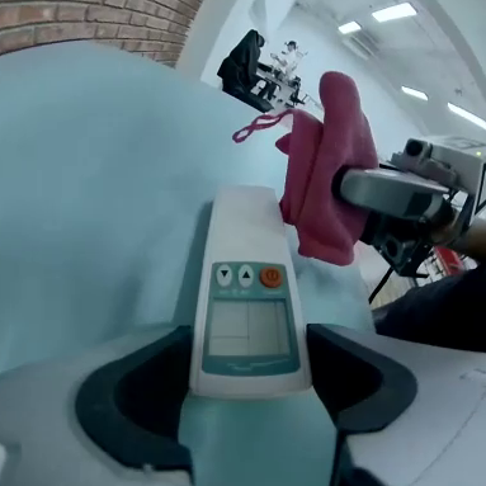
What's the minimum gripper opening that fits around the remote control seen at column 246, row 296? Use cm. About 5.2 centimeters.
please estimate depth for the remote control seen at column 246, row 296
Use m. About 0.095 meters.
